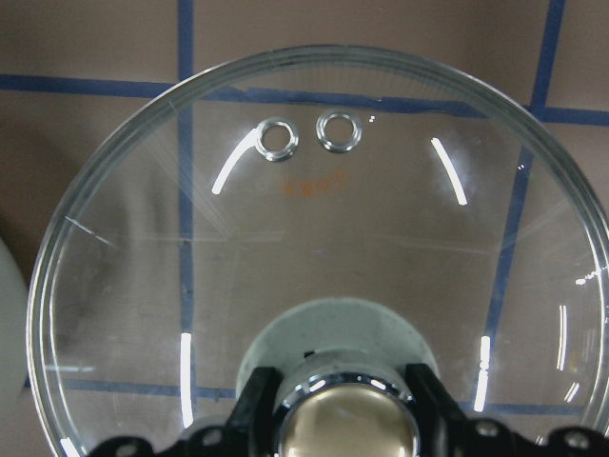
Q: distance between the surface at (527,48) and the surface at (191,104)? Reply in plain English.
The segment joining the surface at (527,48) and the surface at (191,104) has a length of 22.2 centimetres.
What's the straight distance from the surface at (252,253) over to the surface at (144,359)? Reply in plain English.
The surface at (252,253) and the surface at (144,359) sit about 11.9 centimetres from each other.
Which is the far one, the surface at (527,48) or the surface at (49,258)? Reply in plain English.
In this photo, of the surface at (527,48) and the surface at (49,258), the more distant one is the surface at (527,48).
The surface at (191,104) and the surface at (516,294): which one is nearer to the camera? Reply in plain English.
Comparing the surface at (191,104) and the surface at (516,294), the smaller distance from the camera belongs to the surface at (191,104).
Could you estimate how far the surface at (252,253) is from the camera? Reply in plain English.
Looking through the camera, the surface at (252,253) is about 32.1 centimetres away.
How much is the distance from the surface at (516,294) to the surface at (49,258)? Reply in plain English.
In the real scene, the surface at (516,294) and the surface at (49,258) are separated by 31.4 centimetres, point to point.
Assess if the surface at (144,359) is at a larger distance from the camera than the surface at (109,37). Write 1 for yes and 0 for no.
1
